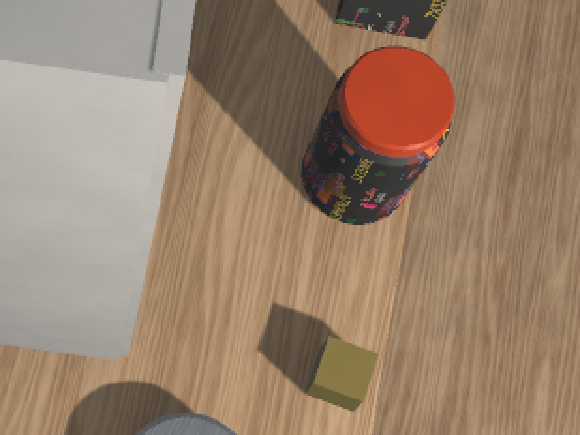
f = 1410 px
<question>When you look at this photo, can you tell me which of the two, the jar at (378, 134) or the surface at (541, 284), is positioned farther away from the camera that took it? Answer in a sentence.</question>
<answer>In this photo, of the jar at (378, 134) and the surface at (541, 284), the more distant one is the surface at (541, 284).</answer>
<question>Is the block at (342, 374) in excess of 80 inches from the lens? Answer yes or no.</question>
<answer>no</answer>
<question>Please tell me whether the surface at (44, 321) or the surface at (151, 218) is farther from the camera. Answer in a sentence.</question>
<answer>In terms of distance to the camera, between the surface at (44, 321) and the surface at (151, 218) the larger belongs to the surface at (44, 321).</answer>
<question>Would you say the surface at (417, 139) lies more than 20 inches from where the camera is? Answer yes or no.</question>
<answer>yes</answer>
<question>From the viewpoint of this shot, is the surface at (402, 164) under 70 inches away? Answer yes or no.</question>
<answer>yes</answer>
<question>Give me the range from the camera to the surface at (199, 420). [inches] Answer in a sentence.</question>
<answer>Along the camera's viewing axis, the surface at (199, 420) is 34.6 inches out.</answer>
